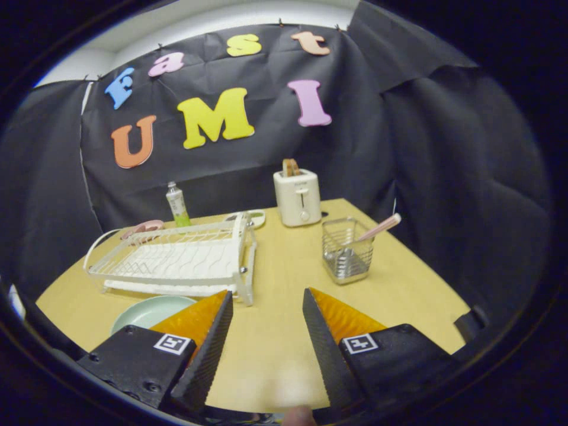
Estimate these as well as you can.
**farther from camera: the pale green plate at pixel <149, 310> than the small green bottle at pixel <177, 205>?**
no

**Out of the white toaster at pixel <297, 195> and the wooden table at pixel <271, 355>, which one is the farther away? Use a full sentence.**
Of the white toaster at pixel <297, 195> and the wooden table at pixel <271, 355>, the one farther from the camera is the white toaster.

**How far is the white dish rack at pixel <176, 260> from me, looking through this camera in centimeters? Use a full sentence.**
The photo places the white dish rack at pixel <176, 260> at a depth of 42.4 cm.

